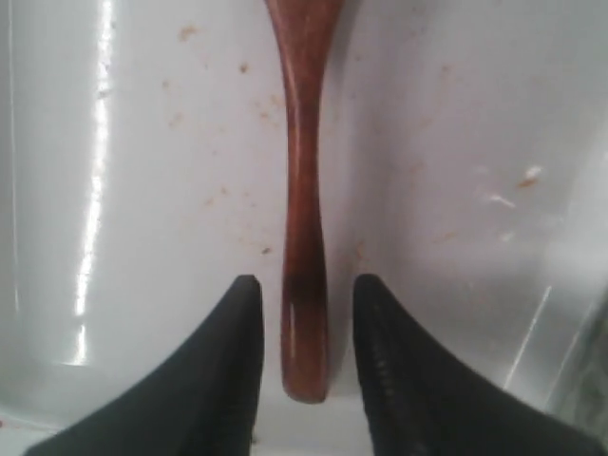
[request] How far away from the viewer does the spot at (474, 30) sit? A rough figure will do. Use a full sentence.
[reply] The depth of the spot at (474, 30) is 12 centimeters.
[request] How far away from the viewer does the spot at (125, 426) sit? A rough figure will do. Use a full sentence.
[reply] The depth of the spot at (125, 426) is 6 centimeters.
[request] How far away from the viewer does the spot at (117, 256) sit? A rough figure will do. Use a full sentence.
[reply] The depth of the spot at (117, 256) is 13 centimeters.
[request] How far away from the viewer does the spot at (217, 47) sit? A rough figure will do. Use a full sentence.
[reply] The depth of the spot at (217, 47) is 12 centimeters.
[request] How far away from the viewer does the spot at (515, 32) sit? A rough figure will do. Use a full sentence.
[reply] The depth of the spot at (515, 32) is 12 centimeters.
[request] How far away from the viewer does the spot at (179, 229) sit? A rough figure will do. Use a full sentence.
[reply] The depth of the spot at (179, 229) is 13 centimeters.
